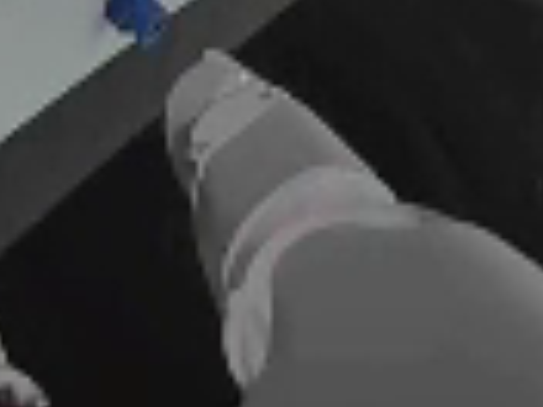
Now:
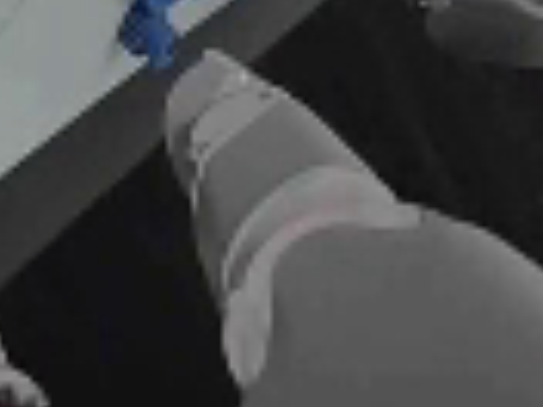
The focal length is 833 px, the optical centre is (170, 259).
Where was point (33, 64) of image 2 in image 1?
[19, 36]
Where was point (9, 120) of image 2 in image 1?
out of view
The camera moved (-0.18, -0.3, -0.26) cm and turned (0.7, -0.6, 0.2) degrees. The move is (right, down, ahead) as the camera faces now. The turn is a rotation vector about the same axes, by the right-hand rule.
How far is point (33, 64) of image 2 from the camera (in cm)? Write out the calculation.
In image 1: (19, 36)
Lens distortion: too large to triangulate
Depth ~ 27.6 cm
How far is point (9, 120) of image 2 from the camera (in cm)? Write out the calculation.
In image 1: out of view, so can't triangulate
Depth ~ 28.7 cm
